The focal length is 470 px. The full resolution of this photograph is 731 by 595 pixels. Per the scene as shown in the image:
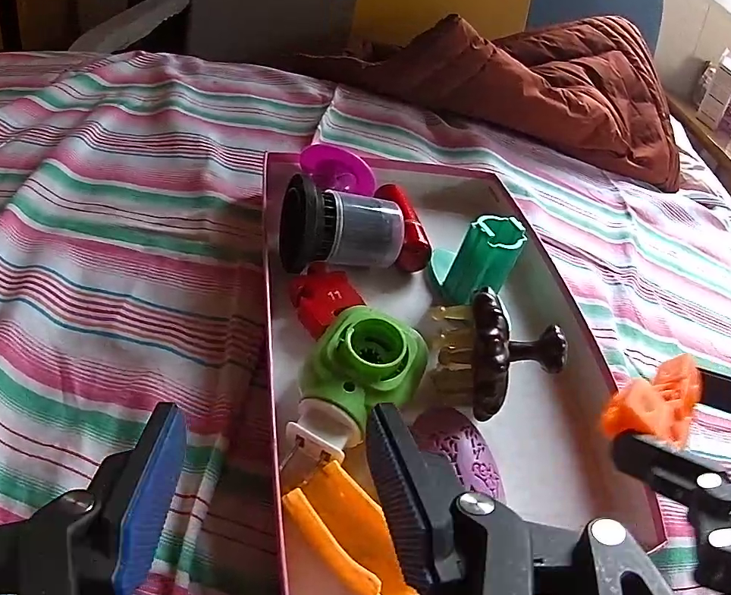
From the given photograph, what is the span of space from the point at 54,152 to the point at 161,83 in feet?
0.555

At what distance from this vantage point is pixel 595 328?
0.307 metres

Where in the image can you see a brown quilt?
[551, 85]

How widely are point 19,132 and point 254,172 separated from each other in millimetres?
246

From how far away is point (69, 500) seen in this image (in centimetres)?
6.6

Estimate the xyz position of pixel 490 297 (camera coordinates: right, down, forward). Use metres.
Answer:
(0.058, 0.000, 0.212)

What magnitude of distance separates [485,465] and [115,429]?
0.168 meters

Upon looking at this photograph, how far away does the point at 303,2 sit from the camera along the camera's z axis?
0.863 meters

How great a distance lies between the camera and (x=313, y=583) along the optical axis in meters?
0.164

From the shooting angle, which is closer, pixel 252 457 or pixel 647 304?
pixel 252 457

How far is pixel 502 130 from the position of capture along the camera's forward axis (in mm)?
504

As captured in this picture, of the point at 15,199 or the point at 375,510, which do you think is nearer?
the point at 375,510

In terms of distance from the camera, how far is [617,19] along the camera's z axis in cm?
65.1

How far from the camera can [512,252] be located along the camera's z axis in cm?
25.4

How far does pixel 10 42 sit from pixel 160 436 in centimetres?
127.1

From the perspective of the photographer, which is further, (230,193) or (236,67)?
(236,67)

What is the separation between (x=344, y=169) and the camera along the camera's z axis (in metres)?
0.299

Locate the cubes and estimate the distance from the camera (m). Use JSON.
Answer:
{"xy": [654, 404], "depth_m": 0.165}

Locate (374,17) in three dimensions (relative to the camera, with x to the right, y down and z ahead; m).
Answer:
(0.044, -0.600, 0.881)

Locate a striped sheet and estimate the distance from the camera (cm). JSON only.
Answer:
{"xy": [20, 252], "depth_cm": 24.2}
